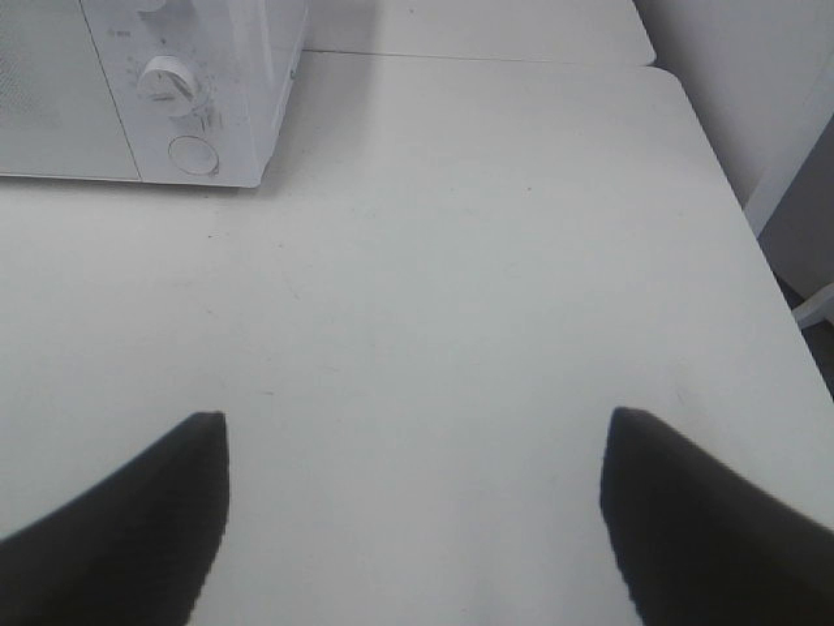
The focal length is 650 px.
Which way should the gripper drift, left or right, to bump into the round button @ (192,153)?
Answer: Left
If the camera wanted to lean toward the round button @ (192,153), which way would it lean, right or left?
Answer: Left
